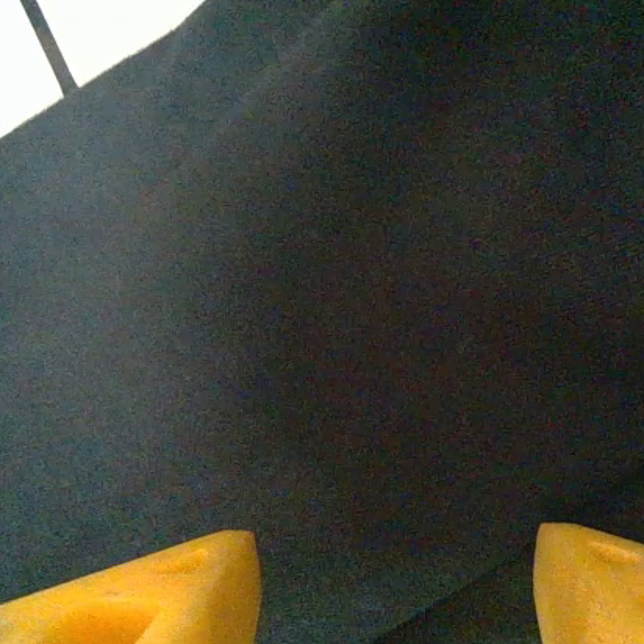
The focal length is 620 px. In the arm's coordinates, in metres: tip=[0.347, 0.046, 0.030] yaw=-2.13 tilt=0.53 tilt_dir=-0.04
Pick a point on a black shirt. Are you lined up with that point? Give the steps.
Black shirt: at (429, 264)
Going straight down, the gripper lands at: (410, 539)
Offset right in the image ≈ 0.005 m
Offset up in the image ≈ 0.045 m
Image right, in the arm's axes = (cos(yaw), sin(yaw)) = (cos(-2.13), sin(-2.13)) = (-0.531, -0.848)
Image up, in the arm's axes = (-sin(yaw), cos(yaw)) = (0.848, -0.531)
Move = offset right · image right + offset up · image up = 0.005 · (-0.531, -0.848) + 0.045 · (0.848, -0.531) = (0.036, -0.028) m
Target = tip + move = (0.347, 0.046) + (0.036, -0.028) = (0.383, 0.018) m
Distance to move = √(0.036² + (-0.028)²) = 0.046 m
Lined up (within 0.02 m)? 0.046 ≥ 0.02, so no
